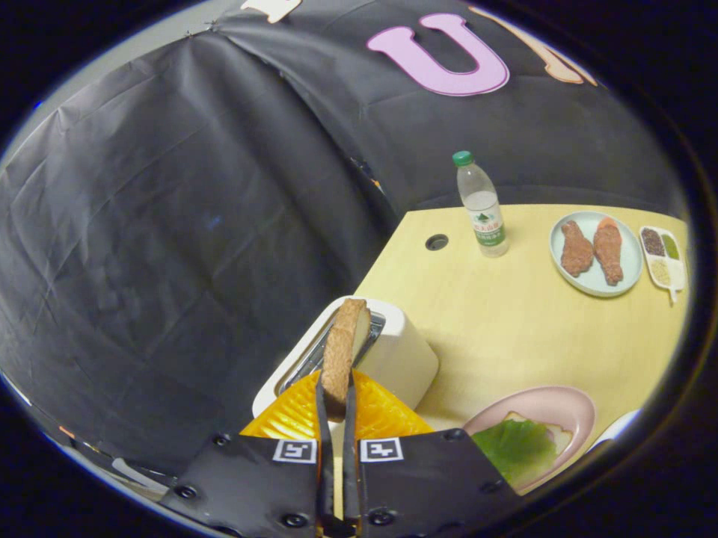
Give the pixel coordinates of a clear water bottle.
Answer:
[482,205]

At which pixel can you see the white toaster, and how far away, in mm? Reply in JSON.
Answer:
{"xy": [389, 355], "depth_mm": 219}

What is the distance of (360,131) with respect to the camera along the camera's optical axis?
2.055 feet

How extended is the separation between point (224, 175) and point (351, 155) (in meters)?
0.402

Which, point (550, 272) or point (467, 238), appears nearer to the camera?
point (550, 272)

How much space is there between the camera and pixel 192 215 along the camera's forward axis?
21.03 inches

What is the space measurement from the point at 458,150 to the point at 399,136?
168 millimetres

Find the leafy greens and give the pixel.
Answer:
(512, 444)

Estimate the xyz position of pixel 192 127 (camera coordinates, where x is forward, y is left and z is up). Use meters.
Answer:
(0.468, 0.468, 0.488)

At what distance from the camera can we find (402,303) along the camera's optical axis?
481 mm

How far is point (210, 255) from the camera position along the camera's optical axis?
22.72 inches

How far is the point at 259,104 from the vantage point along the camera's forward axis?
54.7 centimetres

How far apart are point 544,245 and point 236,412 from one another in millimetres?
1008

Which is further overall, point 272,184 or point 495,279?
point 272,184

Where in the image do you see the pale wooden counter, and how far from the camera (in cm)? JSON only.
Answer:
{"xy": [512, 329], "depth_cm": 30.9}

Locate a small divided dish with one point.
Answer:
(662, 258)

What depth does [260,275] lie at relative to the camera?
0.665 m

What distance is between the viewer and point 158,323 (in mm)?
485

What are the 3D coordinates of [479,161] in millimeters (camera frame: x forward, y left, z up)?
(534, -322, 325)

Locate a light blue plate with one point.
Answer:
[591, 280]

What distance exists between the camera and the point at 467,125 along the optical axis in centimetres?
45.7

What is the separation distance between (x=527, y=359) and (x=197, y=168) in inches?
33.90
